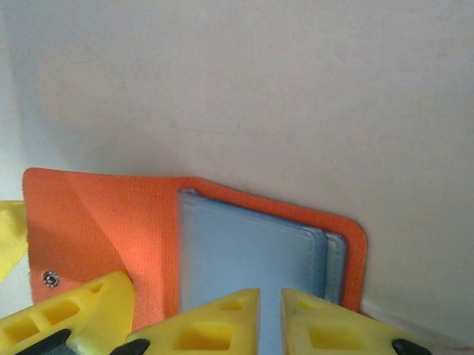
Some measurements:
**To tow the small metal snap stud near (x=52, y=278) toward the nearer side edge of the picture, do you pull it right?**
no

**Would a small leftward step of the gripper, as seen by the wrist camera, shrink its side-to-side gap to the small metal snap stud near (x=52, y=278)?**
yes

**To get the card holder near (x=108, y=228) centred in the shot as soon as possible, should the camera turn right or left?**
left

